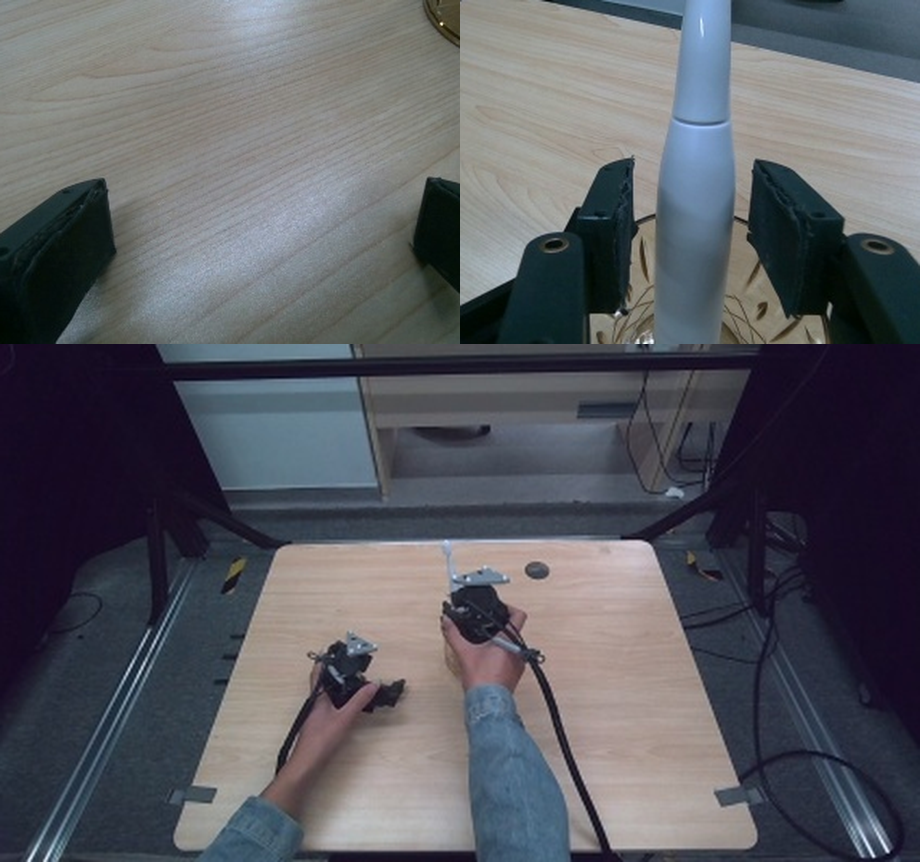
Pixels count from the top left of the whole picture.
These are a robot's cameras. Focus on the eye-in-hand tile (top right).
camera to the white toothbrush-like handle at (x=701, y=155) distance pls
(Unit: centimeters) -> 8.9
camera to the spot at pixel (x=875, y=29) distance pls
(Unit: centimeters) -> 143.2
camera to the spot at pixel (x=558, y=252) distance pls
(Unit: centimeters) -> 6.6
